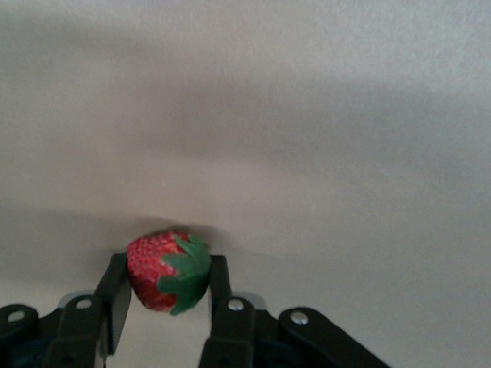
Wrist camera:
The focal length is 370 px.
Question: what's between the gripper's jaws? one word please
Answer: strawberry

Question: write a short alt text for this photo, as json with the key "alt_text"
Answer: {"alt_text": "a red strawberry with green leaves between the black jaws of a gripper, against a plain greyish surface"}

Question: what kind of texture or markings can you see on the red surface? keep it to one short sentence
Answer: it's dotted with small seed-like specks.

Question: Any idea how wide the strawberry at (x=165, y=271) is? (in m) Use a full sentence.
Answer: To grasp the strawberry at (x=165, y=271), the gripper must open about 0.032 metres.

